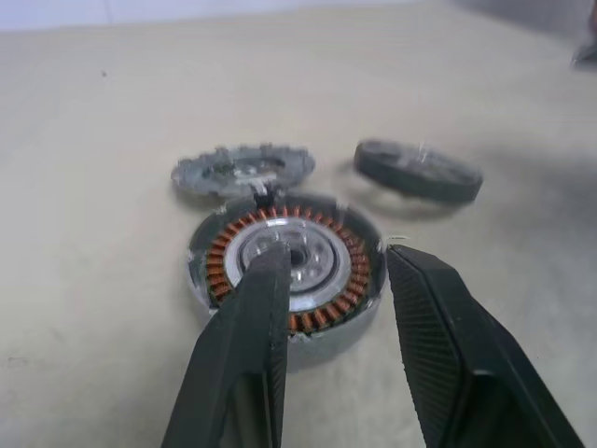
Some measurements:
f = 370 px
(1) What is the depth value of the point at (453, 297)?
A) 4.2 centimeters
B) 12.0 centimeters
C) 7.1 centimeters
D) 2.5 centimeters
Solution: C
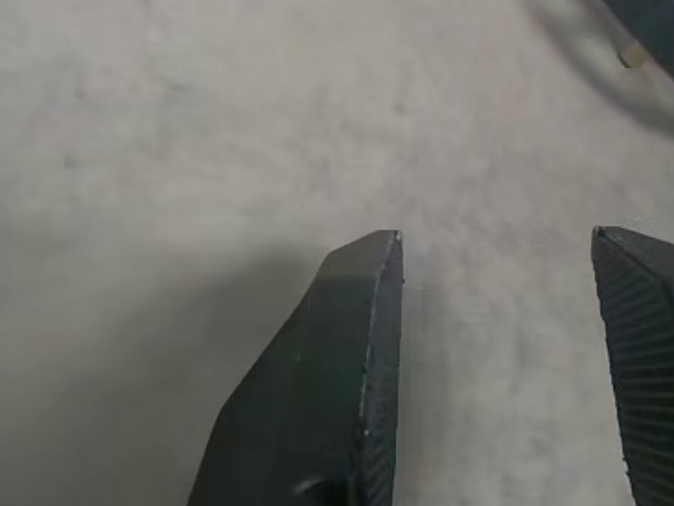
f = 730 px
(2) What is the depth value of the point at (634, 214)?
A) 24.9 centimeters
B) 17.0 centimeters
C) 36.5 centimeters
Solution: B
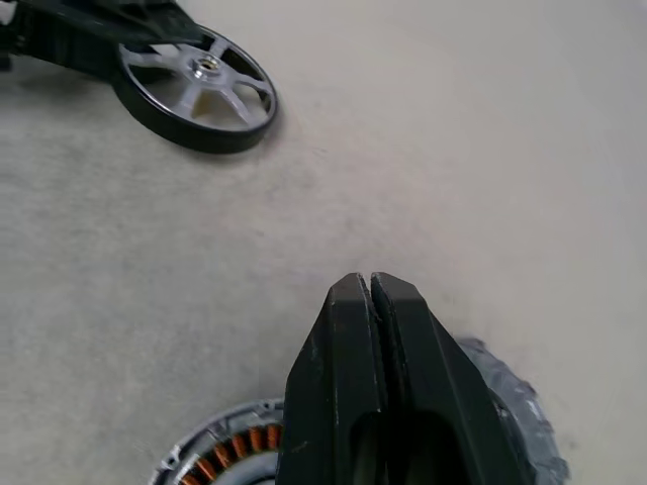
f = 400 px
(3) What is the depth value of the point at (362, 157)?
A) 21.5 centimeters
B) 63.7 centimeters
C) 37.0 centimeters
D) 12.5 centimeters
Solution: A
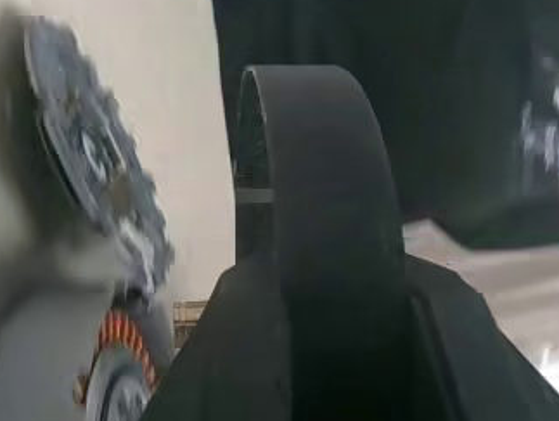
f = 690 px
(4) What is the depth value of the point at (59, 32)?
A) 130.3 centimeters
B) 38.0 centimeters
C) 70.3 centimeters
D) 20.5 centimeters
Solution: D
